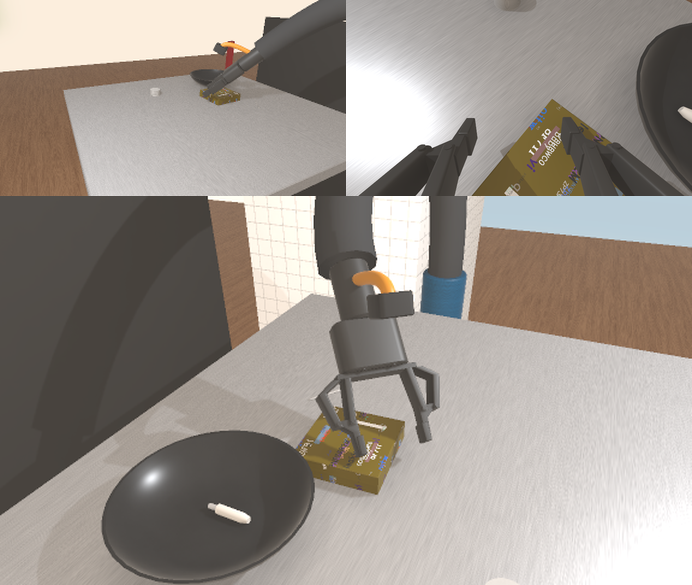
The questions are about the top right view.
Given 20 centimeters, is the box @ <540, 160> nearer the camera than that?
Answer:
yes
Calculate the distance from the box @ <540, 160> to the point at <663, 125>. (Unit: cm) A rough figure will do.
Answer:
13
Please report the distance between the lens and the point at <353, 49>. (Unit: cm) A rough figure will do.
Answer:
20
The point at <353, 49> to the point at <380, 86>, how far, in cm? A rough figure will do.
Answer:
6
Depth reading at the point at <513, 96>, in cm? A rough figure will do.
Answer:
18
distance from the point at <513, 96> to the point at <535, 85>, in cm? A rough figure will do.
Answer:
3
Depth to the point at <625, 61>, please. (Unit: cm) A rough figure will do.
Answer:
20
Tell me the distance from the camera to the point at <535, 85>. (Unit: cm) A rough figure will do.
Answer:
18
